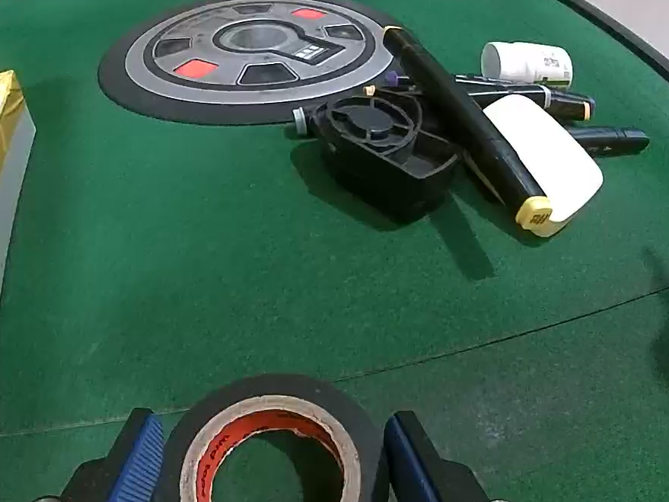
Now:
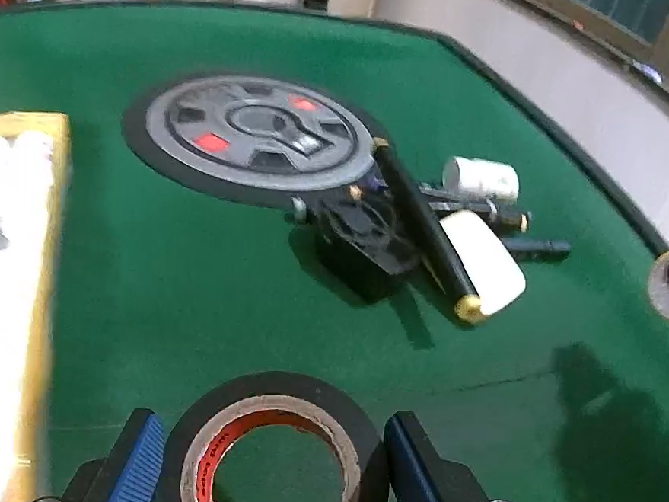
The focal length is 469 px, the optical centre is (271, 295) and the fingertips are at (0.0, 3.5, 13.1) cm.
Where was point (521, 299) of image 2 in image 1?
[599, 200]
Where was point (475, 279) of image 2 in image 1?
[538, 175]
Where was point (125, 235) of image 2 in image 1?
[99, 187]
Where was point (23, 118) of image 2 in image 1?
out of view
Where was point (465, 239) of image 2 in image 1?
[518, 128]
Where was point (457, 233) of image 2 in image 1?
[506, 121]
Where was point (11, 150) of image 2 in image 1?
out of view
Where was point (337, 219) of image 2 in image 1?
[344, 121]
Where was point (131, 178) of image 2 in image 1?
[105, 125]
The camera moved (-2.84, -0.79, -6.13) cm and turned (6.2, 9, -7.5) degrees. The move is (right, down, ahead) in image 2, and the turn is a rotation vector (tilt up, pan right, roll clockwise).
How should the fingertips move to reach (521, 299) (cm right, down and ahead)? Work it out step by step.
In image 1: (599, 200)
Lens distortion: too large to triangulate
Estimated depth ≈ 28.7 cm
Right of the camera ≈ 17.0 cm
Down from the camera ≈ 0.3 cm
From the fingertips = (right, down, depth) − fingertips = (17.0, 0.3, 28.7) − (0.0, 3.5, 13.1) = (17.0, -3.2, 15.6) cm
Between the fingers? no
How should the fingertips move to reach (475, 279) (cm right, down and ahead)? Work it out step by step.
In image 1: (538, 175)
Lens distortion: too large to triangulate
Estimated depth ≈ 25.1 cm
Right of the camera ≈ 11.7 cm
Down from the camera ≈ -0.9 cm
From the fingertips = (right, down, depth) − fingertips = (11.7, -0.9, 25.1) − (0.0, 3.5, 13.1) = (11.7, -4.4, 12.0) cm
Between the fingers? no
